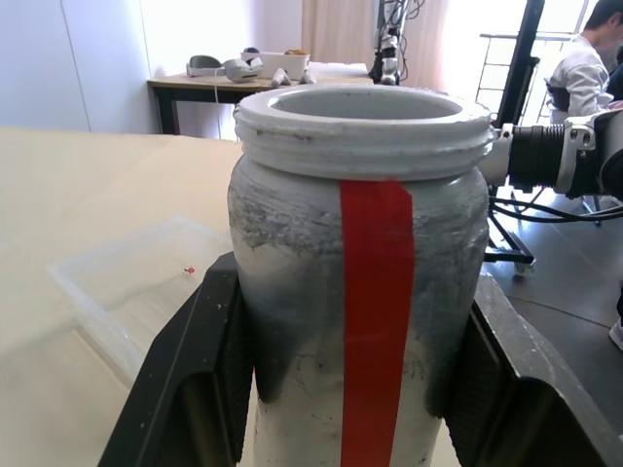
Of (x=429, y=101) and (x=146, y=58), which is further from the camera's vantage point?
(x=146, y=58)

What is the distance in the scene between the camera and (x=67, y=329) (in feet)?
0.83

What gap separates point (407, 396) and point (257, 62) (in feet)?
4.82

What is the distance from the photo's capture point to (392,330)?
0.06m

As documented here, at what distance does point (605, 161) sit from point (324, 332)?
1.089ft

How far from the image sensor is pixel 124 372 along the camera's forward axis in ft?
0.74

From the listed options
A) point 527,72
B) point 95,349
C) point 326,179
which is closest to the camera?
point 326,179

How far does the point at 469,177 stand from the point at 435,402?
0.04 metres

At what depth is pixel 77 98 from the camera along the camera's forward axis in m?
0.89

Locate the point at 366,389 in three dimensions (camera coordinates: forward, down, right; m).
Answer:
(0.065, 0.026, 0.010)

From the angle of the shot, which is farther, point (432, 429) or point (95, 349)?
point (95, 349)

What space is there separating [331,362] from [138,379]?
0.03 m

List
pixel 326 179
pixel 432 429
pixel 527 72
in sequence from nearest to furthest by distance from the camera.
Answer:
pixel 326 179, pixel 432 429, pixel 527 72

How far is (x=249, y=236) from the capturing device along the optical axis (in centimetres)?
6.3

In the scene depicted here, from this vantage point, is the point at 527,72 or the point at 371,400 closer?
the point at 371,400

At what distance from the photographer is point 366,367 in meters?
0.06

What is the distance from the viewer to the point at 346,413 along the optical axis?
69mm

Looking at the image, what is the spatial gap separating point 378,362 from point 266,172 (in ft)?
0.12

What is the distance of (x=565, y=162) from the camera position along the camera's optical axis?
30.9 cm

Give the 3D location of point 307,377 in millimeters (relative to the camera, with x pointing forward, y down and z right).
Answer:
(68, 25, -1)

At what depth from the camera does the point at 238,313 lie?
0.231 ft

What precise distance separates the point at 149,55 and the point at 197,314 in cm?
127.4

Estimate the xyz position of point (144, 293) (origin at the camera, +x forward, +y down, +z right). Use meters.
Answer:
(0.287, 0.044, -0.125)
